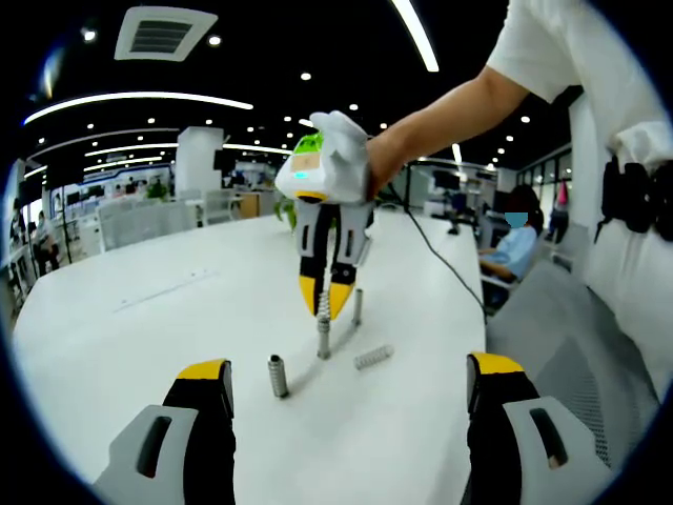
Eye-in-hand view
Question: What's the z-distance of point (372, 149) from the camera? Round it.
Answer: around 9 inches

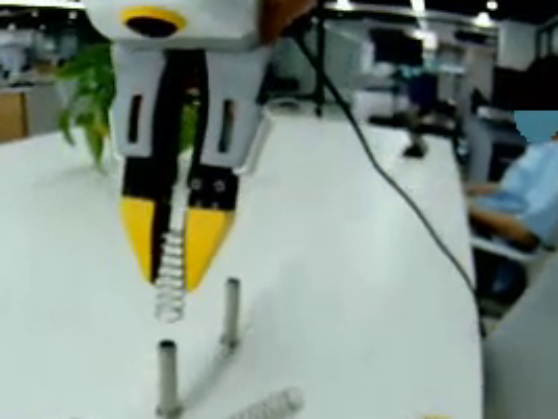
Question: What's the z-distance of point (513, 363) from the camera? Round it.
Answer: around 13 inches

